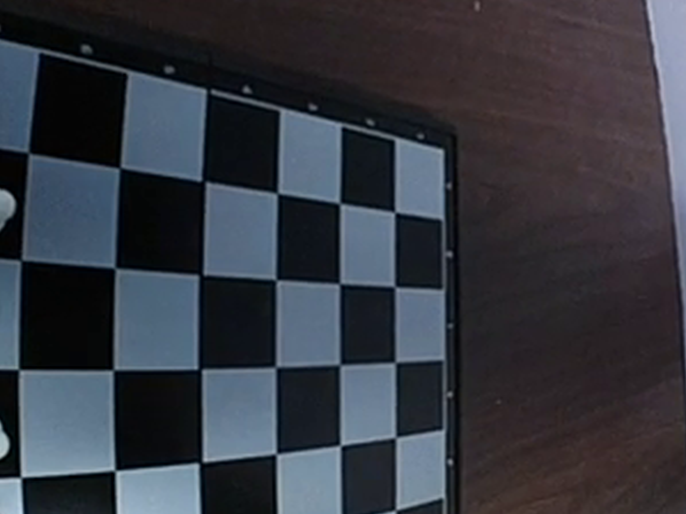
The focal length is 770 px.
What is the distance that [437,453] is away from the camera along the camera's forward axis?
333 mm

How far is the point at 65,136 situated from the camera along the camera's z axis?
0.225m

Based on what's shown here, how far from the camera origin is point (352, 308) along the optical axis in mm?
304

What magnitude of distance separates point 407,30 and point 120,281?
0.200m

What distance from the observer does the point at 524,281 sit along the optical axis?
0.419 meters

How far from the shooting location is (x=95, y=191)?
232mm

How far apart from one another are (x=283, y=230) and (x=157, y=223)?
5.3 cm

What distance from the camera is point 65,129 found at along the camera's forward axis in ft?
0.739

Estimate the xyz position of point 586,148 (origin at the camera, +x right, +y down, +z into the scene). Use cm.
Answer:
(15.7, -7.0, 47.9)

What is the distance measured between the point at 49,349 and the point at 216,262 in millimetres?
68

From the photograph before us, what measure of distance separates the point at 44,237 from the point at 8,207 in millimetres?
23

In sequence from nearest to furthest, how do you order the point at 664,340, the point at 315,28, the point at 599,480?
the point at 315,28 → the point at 599,480 → the point at 664,340

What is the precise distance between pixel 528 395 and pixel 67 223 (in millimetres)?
280

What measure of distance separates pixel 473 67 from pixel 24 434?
293 millimetres

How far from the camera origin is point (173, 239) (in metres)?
0.250

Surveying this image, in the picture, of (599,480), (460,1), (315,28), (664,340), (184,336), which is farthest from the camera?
(664,340)

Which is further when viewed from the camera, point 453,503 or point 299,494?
point 453,503

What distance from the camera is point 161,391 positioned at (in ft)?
0.800

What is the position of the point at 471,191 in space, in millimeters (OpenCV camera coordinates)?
(66, -33, 391)

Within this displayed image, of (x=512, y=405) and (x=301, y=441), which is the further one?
(x=512, y=405)

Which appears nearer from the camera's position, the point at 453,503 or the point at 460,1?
the point at 453,503

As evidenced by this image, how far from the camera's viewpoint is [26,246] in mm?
215

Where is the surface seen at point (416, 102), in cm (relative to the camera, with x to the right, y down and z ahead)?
(3.5, -7.4, 36.4)
